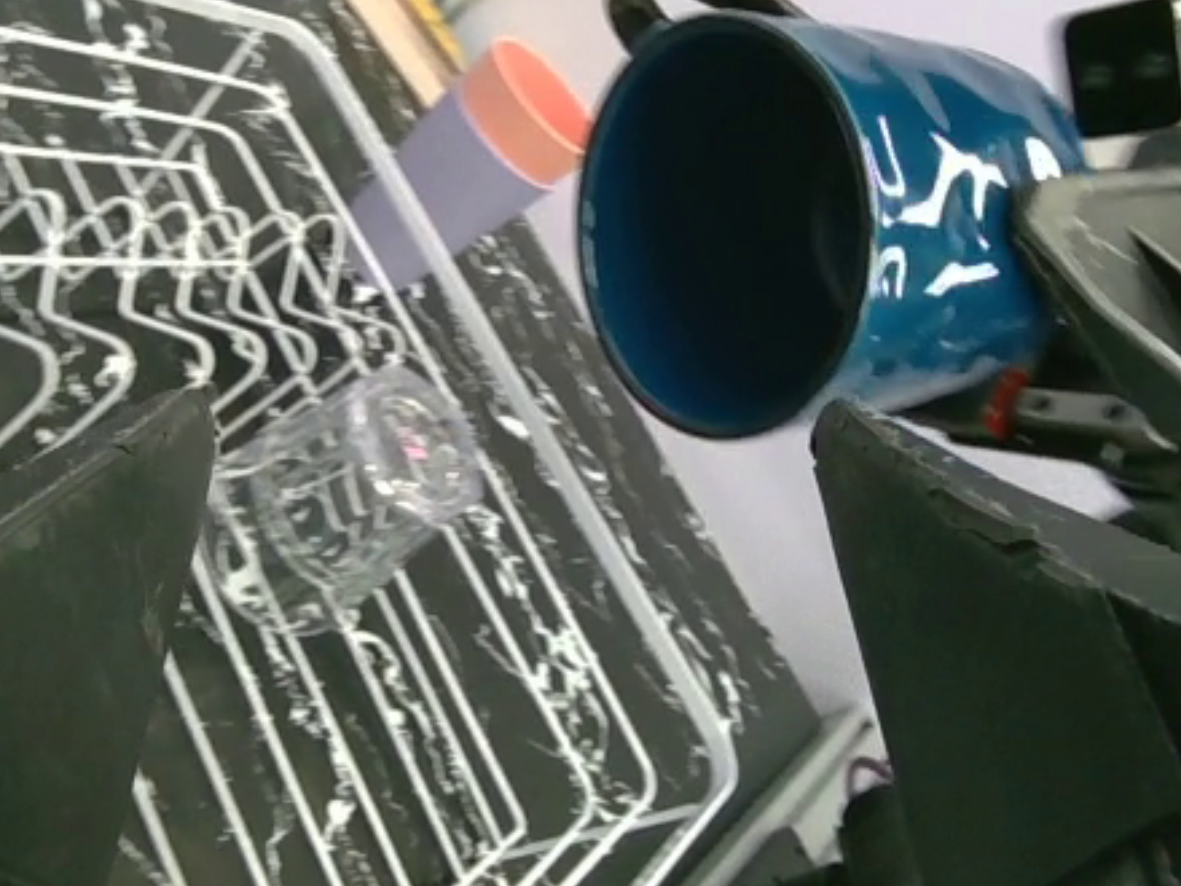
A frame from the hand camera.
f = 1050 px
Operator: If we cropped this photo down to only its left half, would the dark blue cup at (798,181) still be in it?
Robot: no
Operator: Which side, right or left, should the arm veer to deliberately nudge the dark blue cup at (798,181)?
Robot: right
